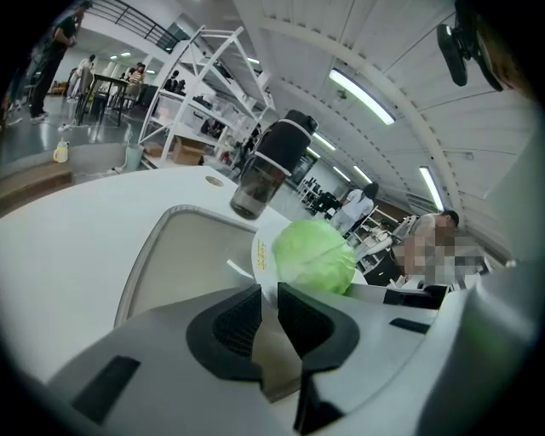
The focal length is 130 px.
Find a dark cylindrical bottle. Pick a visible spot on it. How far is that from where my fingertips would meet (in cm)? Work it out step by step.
Where the fingertips would meet: at (280, 277), depth ≈ 11.0 cm
Dark cylindrical bottle: at (281, 147), depth ≈ 22.3 cm
Forward = object depth - fingertip depth = 22.3 - 11.0 = 11.3 cm
Right of the fingertips ≈ 1.1 cm
Down from the fingertips ≈ -18.6 cm
Total distance = √(forward² + right² + down²) = √(11.3² + 1.1² + (-18.6)²) = 21.8 cm
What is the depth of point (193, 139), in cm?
137.0
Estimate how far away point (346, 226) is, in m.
2.010
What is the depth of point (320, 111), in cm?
289.3
